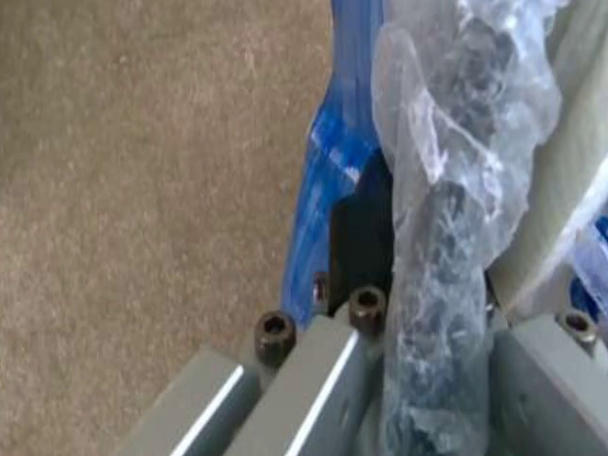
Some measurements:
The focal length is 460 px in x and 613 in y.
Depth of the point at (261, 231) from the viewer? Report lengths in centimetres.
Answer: ~44 cm.
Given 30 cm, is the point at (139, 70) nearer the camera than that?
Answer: No.
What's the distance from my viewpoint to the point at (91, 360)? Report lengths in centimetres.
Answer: ~42 cm.
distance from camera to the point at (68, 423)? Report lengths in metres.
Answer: ~0.41 m.
